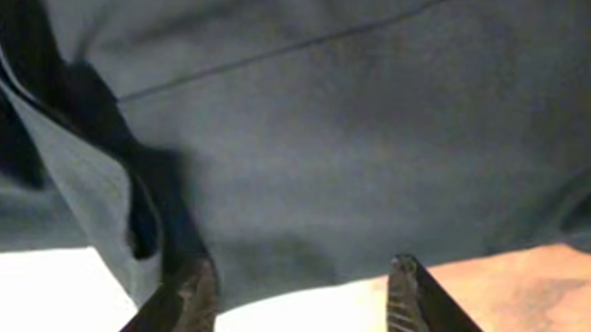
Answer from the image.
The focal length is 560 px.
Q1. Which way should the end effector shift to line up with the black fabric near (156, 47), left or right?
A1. left

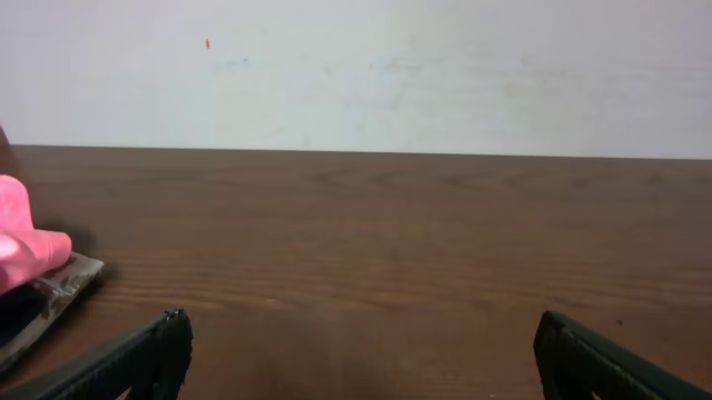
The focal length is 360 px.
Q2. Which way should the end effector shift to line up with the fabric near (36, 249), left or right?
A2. left

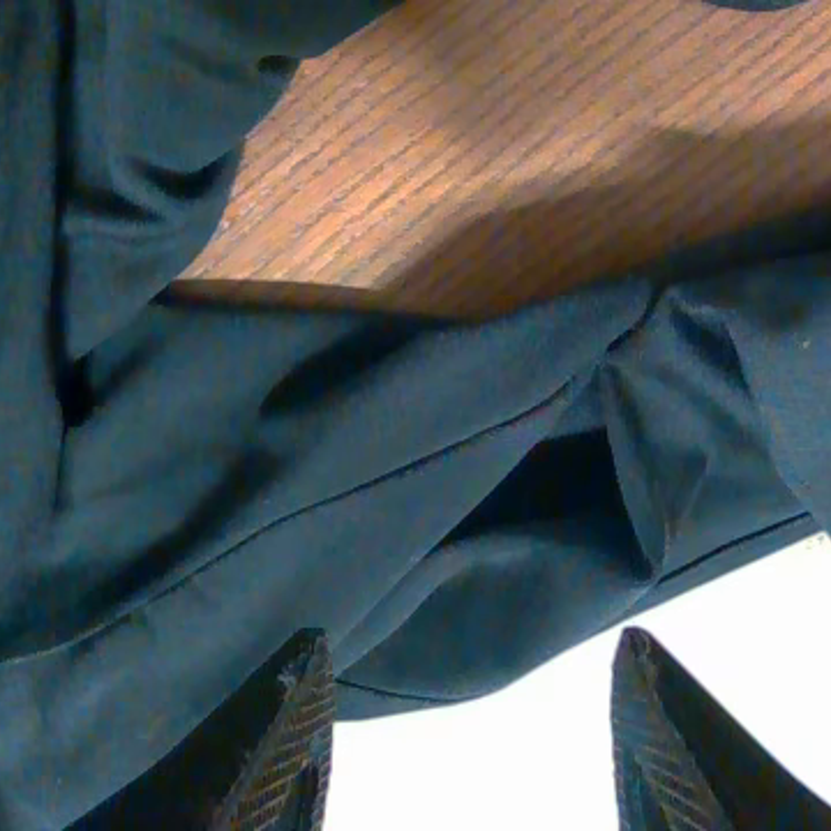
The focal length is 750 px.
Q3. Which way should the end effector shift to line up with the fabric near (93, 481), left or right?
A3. left

